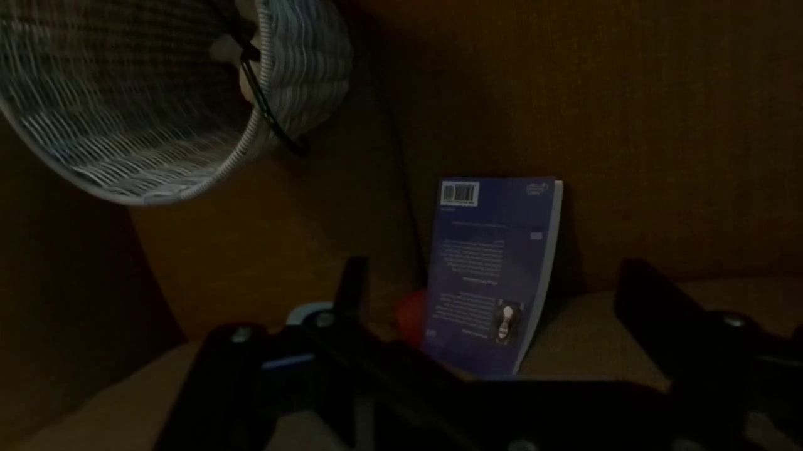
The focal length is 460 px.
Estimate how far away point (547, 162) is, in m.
0.54
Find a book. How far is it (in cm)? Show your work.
Pixel: (497, 217)
Opposite edges: (429, 266), (548, 281)
Size in the image = √((548 − 429)² + (281 − 266)²) = 120 px
Real size ≈ 15.2 cm
Depth = focal length × real size ÷ size in the image = 460 × 15.2 ÷ 120 = 58.3 cm
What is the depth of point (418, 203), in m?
0.62
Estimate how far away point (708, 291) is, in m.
0.49
